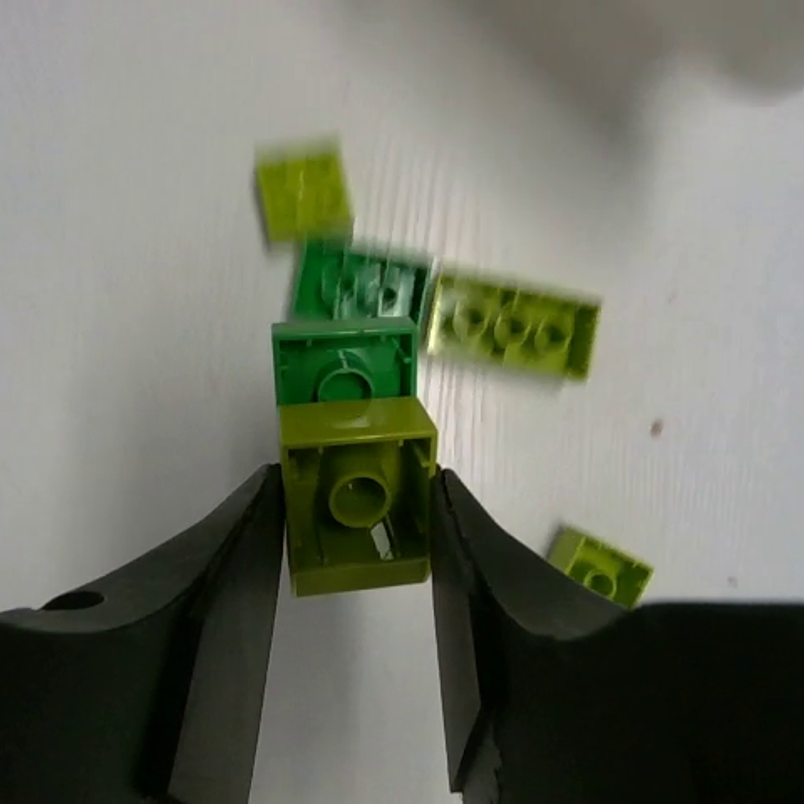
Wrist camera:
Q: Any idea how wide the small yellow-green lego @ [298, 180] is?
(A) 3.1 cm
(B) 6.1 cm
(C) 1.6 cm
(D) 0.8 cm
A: A
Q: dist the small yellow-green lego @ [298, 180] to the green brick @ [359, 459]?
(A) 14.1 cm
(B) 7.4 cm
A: A
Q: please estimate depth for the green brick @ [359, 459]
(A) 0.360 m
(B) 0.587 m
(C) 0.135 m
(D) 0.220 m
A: C
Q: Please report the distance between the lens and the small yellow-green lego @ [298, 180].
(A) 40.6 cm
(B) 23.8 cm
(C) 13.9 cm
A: B
